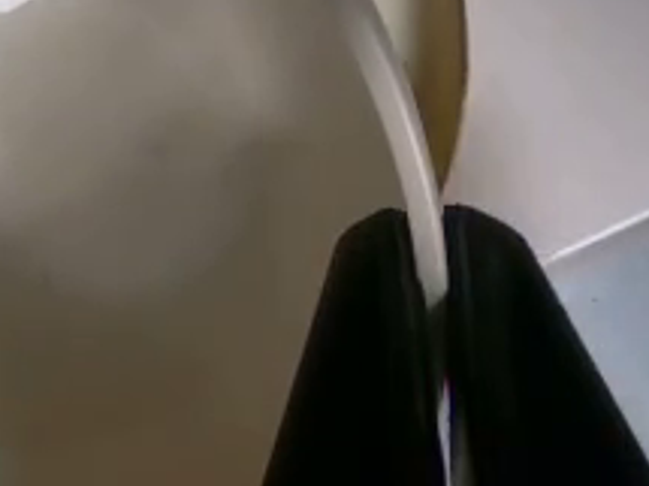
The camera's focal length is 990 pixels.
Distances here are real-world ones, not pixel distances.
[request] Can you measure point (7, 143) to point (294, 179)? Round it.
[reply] Around 6 cm.
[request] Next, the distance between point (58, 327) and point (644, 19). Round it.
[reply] Around 14 cm.
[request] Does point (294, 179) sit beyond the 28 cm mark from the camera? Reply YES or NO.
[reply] NO.
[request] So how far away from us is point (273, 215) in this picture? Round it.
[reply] Around 17 cm.
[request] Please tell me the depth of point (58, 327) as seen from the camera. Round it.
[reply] Around 19 cm.
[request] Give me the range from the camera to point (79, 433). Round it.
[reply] Around 19 cm.
